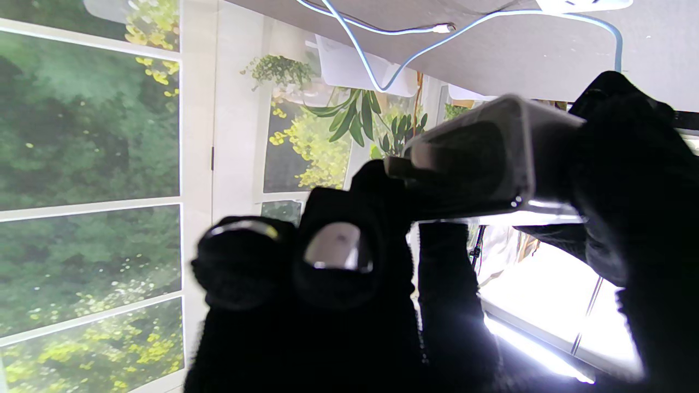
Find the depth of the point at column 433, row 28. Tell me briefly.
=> The point at column 433, row 28 appears at a camera distance of 0.343 m.
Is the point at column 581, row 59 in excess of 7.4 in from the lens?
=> Yes
